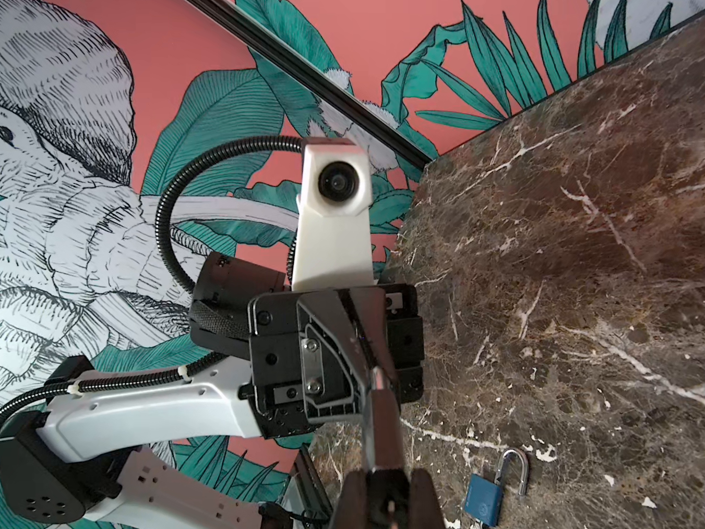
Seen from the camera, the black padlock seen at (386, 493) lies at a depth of 85 millimetres.
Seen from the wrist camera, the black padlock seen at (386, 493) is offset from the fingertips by 2 millimetres right.
